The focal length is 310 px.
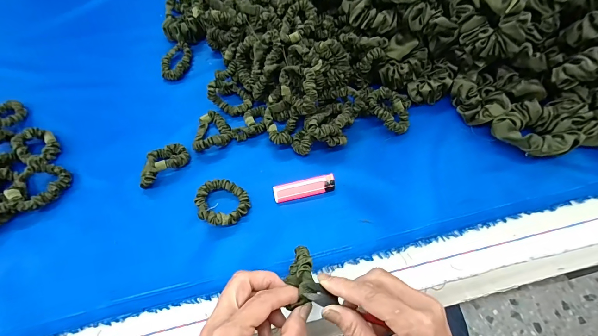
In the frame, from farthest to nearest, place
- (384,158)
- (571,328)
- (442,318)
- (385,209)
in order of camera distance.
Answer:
1. (571,328)
2. (384,158)
3. (385,209)
4. (442,318)

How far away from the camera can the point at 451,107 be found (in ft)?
1.55

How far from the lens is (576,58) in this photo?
41.2 cm

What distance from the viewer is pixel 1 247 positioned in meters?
0.41

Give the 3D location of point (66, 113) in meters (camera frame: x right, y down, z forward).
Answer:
(-0.403, -0.094, 0.538)

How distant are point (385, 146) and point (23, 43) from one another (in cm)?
77.4

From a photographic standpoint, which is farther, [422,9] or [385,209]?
[422,9]

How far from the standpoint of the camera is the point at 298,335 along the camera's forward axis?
241mm

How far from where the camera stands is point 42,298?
1.194 ft

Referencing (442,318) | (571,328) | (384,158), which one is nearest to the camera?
(442,318)

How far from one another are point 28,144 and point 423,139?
589mm

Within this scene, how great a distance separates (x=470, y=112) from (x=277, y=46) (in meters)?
0.30

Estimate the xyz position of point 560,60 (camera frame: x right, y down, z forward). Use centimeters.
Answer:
(38.4, -15.8, 45.4)

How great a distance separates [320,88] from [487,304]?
102.5 centimetres

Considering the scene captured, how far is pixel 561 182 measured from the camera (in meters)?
0.40

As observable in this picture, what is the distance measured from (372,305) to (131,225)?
0.33 meters

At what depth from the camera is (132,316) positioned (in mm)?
339

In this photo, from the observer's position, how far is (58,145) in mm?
460

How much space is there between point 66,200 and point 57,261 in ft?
0.27

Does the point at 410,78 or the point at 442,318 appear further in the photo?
the point at 410,78

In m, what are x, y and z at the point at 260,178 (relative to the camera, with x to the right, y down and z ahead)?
(-0.053, 0.015, 0.427)

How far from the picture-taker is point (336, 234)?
37.8 cm

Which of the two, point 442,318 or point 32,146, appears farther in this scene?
point 32,146
